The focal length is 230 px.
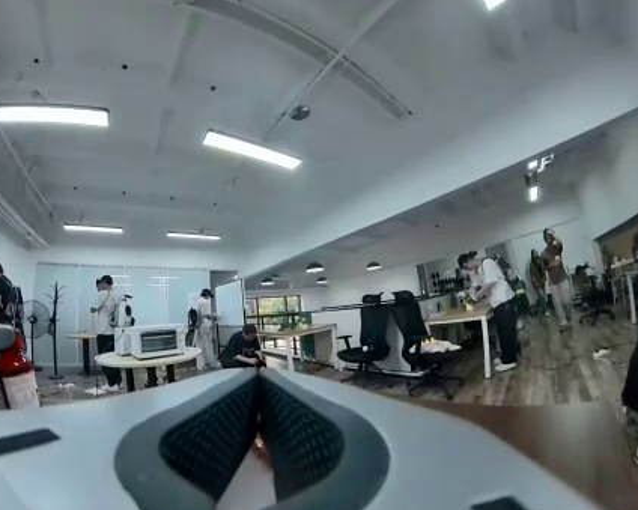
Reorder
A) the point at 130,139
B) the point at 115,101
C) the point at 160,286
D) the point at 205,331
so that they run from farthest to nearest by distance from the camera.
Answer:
the point at 160,286 → the point at 205,331 → the point at 130,139 → the point at 115,101

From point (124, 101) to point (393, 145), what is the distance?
3.66m

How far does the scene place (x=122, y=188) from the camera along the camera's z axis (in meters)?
3.41

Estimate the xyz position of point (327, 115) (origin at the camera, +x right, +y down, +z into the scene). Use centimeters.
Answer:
(18.6, -197.4, 299.1)

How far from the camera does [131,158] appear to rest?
2.78m

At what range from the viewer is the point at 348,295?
257.74 inches

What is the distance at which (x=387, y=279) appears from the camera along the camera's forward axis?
6.66 metres

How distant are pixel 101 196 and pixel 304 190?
14.407 feet

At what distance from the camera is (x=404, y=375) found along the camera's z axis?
2.75m

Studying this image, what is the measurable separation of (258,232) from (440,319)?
455.8 cm

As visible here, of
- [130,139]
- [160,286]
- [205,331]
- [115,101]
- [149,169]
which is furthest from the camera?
[160,286]

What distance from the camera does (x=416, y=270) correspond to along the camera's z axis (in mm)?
6230

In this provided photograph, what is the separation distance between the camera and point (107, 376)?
2019 mm

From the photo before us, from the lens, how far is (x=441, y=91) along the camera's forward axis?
256.1 centimetres

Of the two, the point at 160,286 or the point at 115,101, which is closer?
the point at 115,101

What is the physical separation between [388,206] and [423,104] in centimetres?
149.1

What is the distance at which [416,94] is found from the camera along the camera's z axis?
105.74 inches

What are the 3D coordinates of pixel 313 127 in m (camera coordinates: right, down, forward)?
(-0.016, -1.910, 3.191)

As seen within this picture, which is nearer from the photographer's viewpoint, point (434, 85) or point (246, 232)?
point (434, 85)

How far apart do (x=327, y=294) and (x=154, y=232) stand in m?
5.17

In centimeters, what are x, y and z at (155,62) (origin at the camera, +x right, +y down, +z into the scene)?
(-158.7, -210.2, 157.2)

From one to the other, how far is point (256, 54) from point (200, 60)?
0.60m

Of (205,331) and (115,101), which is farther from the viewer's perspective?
(205,331)
